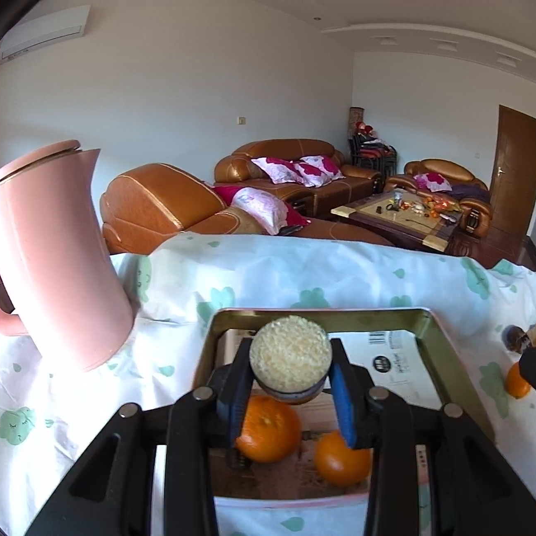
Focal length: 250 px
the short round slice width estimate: 1.3 in
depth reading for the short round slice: 3.9 in
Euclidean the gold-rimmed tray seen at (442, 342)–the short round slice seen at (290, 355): 6.4 in
